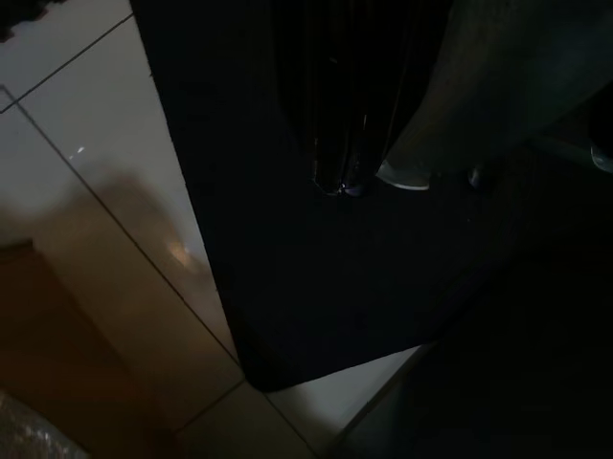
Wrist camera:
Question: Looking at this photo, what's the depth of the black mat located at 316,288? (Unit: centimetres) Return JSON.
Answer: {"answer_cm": 63.6}

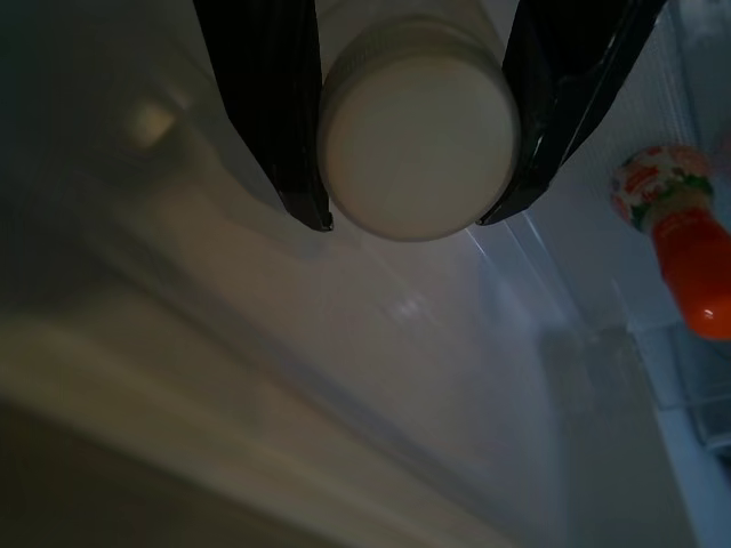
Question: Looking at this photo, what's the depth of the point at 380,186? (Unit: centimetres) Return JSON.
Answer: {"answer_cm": 8.1}

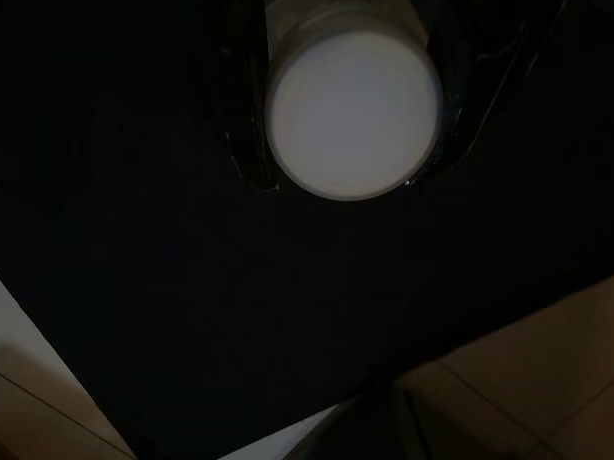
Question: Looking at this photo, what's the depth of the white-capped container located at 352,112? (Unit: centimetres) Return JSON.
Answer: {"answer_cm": 7.6}

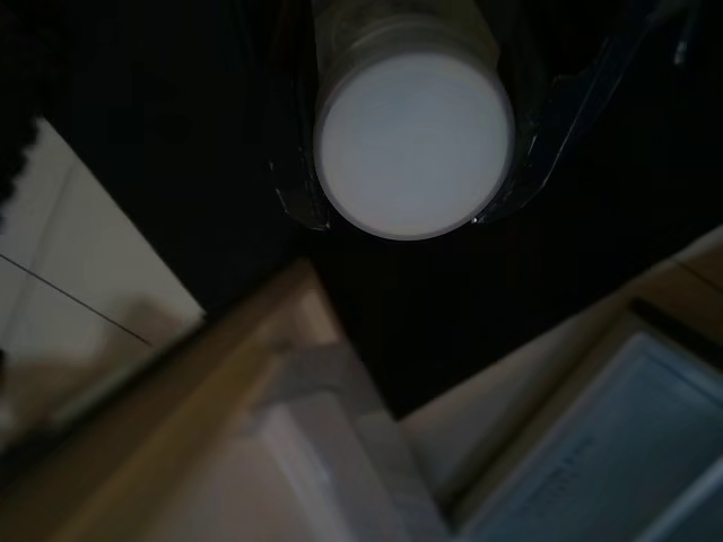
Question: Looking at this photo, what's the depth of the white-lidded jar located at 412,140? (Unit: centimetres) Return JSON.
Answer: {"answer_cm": 7.2}

